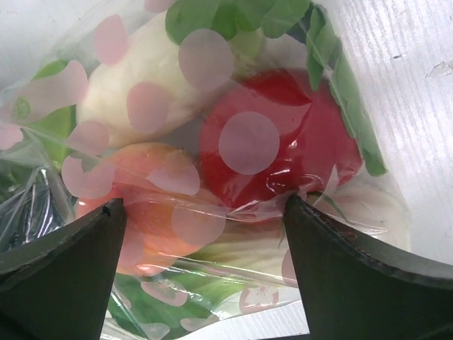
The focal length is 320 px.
I need to line up with the red fruit @ (276, 142). How far sideways, in centimetres? Number only. Use signs: + is right.

3.2

How far away along the pointing direction is the red fruit @ (276, 142) from the gripper fingertips, in centimetres? Number only.

1.3

